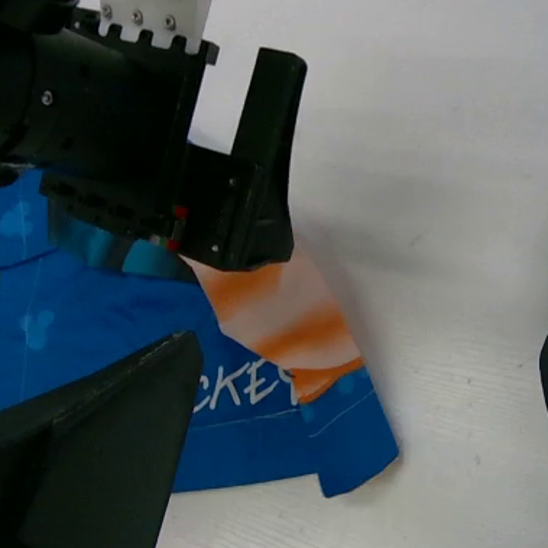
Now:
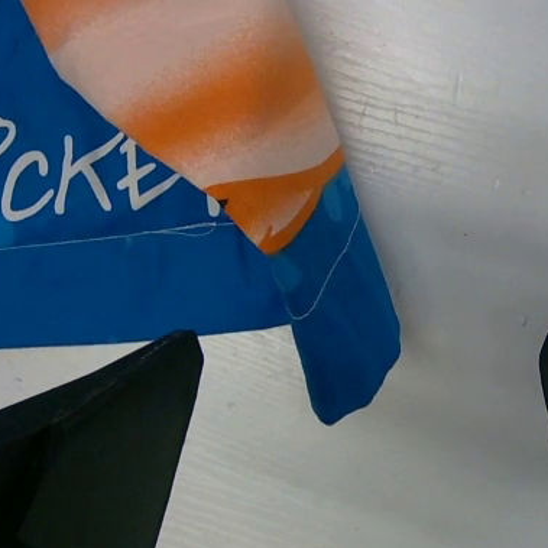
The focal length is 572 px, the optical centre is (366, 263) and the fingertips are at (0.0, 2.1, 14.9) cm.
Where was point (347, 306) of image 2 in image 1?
[348, 435]
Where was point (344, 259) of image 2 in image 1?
[350, 412]
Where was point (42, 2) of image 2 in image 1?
[223, 300]
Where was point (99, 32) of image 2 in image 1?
[245, 313]
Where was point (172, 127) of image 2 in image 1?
[275, 348]
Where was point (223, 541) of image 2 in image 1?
out of view
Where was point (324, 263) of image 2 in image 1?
[333, 412]
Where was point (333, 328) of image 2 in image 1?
[337, 445]
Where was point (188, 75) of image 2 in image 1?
[285, 326]
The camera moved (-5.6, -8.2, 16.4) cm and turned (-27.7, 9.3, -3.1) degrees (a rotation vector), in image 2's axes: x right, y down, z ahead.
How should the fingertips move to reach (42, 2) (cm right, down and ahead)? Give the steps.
In image 1: (223, 300)
Lens distortion: small
Without the rotation = (223, 300) rotated by (27.7, -9.3, 3.1) degrees = (104, -12)
Shift in x = 104 - 42 = 62 px
Pixels from centre = 104 - 366 = -262 px
Depth = (focal length × move right - pixels from centre × move ahead) / shift = (572 × (-5.6) - (-262) × 16.4) / 62 = (-3203.2 - (-4296.8)) / 62 = 1093.6 / 62 = 17.6 cm
Right of the camera ≈ -10.1 cm
Down from the camera ≈ -8.2 cm
Offset = (right, down, depth) - fingertips = (-10.1, -8.2, 17.6) - (0.0, 2.1, 14.9) = (-10.1, -10.3, 2.7) cm
Between the fingers? no
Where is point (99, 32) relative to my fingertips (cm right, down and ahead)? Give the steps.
In image 1: (245, 313)
Lens distortion: too large to triangulate
Depth ≈ 16.6 cm
Right of the camera ≈ -7.9 cm
Down from the camera ≈ -6.8 cm
Offset = (right, down, depth) - fingertips = (-7.9, -6.8, 16.6) - (0.0, 2.1, 14.9) = (-7.9, -8.9, 1.7) cm
Between the fingers? no
